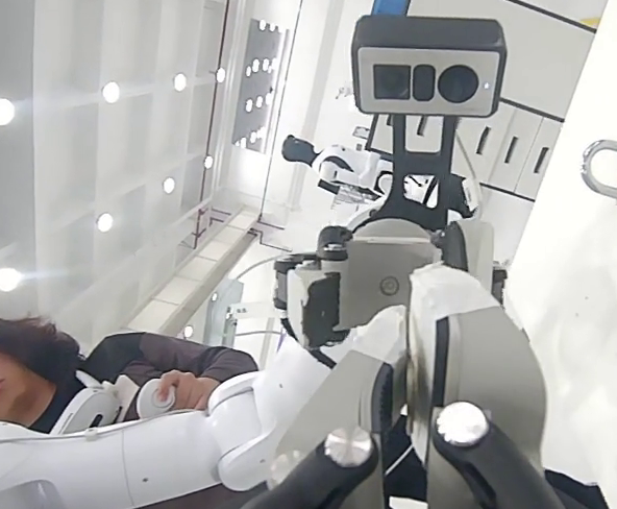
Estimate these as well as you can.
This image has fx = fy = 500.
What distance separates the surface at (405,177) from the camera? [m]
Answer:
0.267 meters
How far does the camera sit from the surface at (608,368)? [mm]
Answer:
319 millimeters
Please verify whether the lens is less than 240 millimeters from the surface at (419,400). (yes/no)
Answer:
yes
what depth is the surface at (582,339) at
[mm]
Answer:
366 millimeters
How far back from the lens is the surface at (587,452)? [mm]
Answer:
317 millimeters
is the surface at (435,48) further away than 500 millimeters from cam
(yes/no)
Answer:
no
